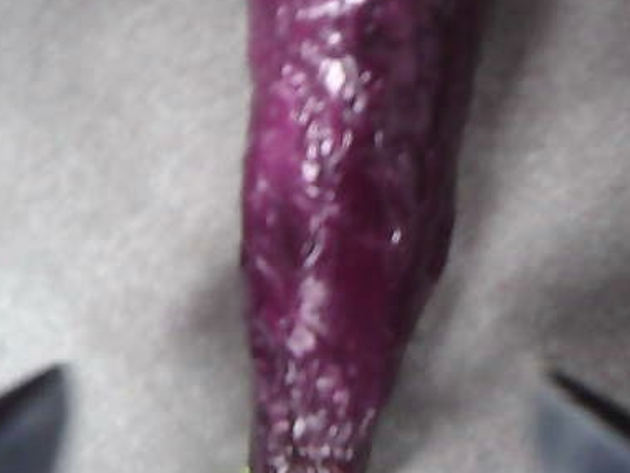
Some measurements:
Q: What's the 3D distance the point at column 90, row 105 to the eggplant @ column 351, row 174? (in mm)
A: 69
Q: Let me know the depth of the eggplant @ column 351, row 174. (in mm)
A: 105
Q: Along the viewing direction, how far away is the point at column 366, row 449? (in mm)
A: 125
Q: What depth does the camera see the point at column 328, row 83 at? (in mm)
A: 102
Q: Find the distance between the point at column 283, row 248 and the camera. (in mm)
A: 110
